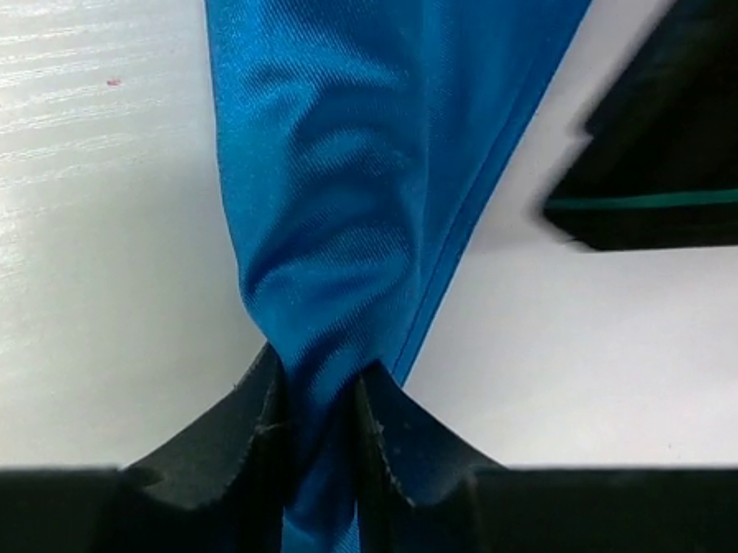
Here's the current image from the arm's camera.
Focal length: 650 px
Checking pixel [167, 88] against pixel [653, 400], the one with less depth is pixel [167, 88].
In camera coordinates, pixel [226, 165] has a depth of 12.4 cm.
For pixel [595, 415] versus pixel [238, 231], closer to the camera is pixel [238, 231].
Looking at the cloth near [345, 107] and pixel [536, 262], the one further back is pixel [536, 262].
